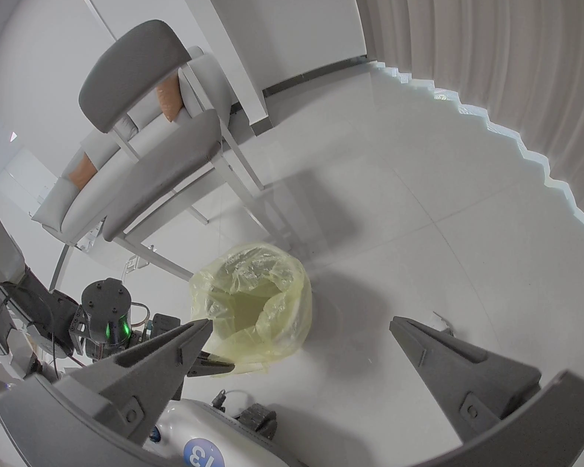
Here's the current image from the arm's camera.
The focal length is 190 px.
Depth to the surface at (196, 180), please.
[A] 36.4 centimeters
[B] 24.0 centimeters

A

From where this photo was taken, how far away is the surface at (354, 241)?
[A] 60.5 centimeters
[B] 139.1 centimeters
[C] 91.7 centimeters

A

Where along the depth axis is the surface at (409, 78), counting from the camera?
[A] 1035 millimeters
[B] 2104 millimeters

A

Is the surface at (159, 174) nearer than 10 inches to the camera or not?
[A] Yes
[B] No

B

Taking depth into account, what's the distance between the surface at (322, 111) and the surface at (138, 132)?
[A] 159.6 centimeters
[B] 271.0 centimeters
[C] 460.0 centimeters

A

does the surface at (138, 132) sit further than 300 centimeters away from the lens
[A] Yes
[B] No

B

